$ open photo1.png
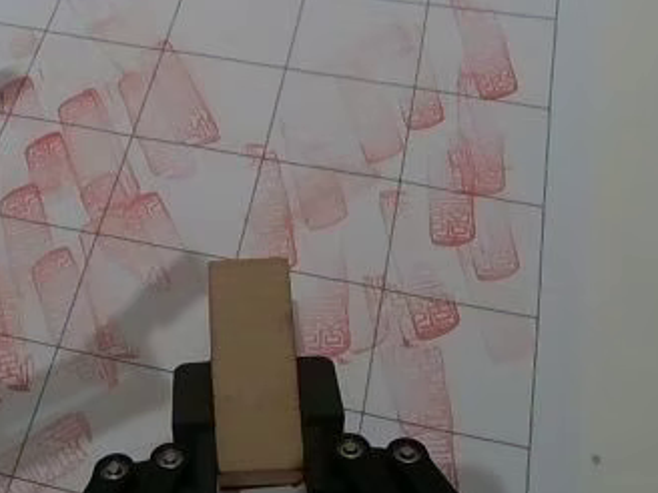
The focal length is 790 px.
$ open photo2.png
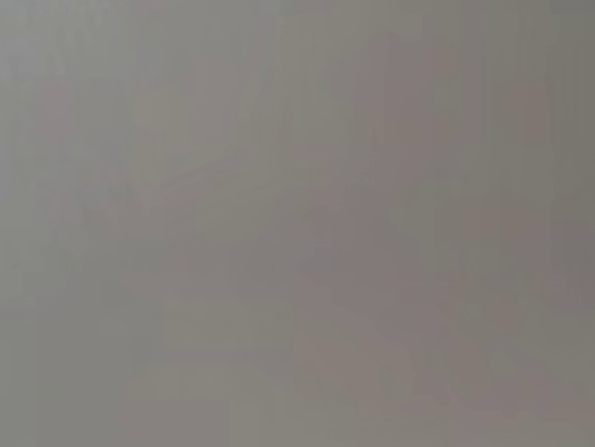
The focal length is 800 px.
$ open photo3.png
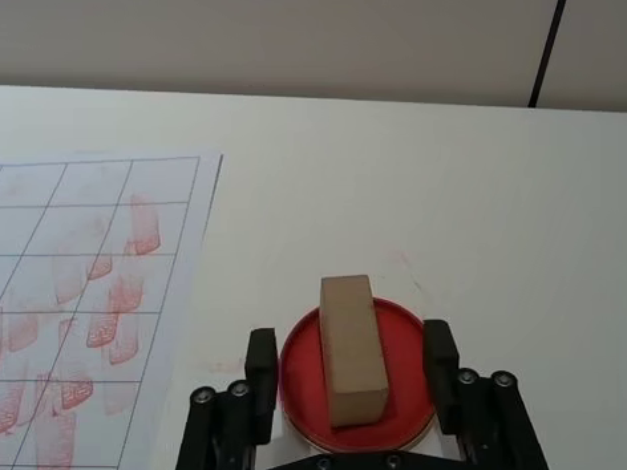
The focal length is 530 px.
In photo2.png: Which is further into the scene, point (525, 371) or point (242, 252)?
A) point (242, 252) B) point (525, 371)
B
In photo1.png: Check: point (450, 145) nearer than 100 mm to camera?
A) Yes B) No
B
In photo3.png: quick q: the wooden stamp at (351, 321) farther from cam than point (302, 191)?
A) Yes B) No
B
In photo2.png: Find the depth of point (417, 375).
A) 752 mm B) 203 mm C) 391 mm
C
